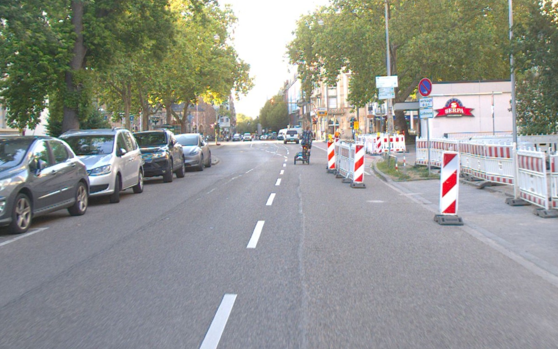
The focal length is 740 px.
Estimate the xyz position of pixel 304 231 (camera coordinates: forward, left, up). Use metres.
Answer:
(11.50, -0.39, -0.83)

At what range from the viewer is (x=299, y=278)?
25.9ft

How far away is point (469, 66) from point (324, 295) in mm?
55683

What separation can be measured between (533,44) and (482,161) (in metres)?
8.43

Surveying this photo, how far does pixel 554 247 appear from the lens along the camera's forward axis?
977cm

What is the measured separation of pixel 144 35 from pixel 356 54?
88.6 feet

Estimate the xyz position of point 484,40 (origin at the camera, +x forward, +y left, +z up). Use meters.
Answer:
(56.78, -15.98, 9.87)

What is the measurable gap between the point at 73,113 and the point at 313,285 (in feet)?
83.8

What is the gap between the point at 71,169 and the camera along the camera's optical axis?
46.4 ft

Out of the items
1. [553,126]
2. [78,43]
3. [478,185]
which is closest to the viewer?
[478,185]

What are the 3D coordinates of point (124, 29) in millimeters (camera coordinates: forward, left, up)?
(33743, 6980, 6241)

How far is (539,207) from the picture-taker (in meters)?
13.5

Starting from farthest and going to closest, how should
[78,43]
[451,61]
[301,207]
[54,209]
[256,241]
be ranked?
[451,61] > [78,43] > [301,207] > [54,209] > [256,241]

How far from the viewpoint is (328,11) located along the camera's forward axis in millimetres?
67954

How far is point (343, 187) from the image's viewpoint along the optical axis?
20.7 m

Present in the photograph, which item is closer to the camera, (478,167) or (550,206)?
(550,206)

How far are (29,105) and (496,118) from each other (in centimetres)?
3159

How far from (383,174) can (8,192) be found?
1620 cm

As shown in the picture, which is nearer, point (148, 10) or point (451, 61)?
point (148, 10)

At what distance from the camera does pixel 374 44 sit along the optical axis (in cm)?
5680

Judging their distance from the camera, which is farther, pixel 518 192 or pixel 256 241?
pixel 518 192

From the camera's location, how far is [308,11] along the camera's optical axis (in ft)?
230

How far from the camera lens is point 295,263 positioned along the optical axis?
8701mm
